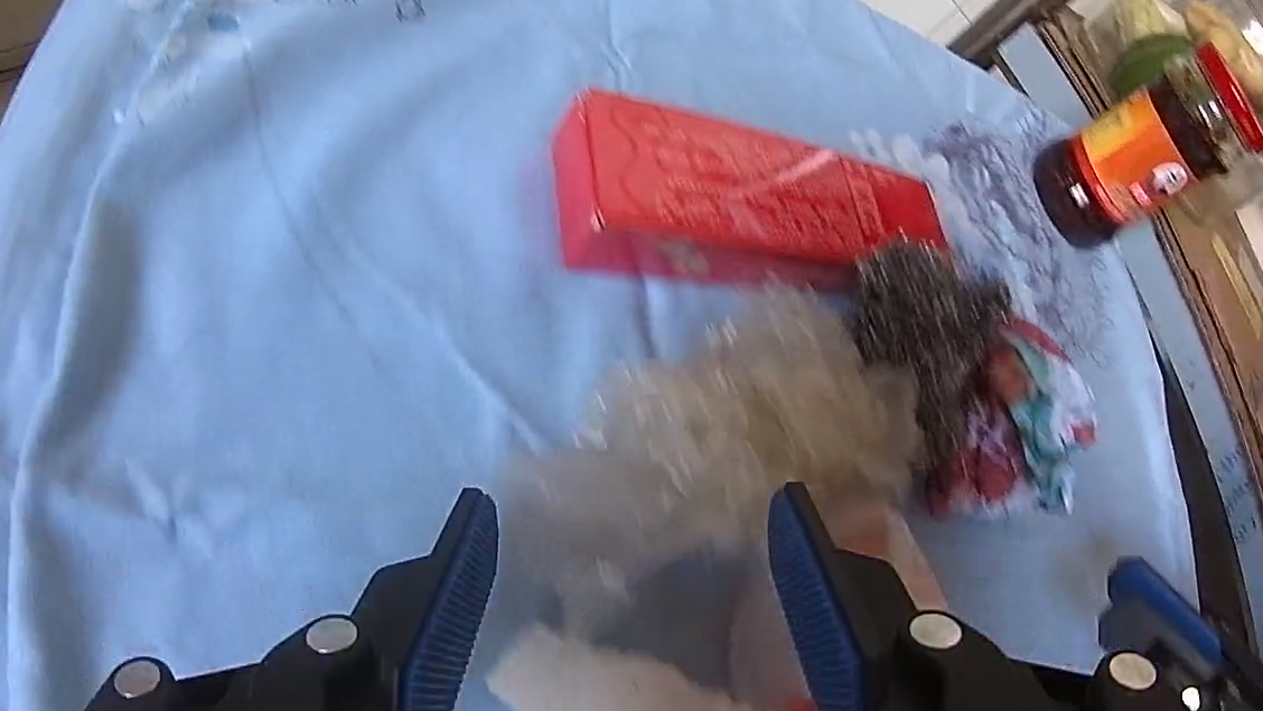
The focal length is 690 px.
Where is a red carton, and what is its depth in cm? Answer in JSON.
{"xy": [657, 188], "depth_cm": 16.7}
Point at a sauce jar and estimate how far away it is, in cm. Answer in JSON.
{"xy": [1187, 128], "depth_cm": 24.9}
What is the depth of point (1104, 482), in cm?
26.3
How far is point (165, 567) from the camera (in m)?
0.104
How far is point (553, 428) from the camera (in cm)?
15.7
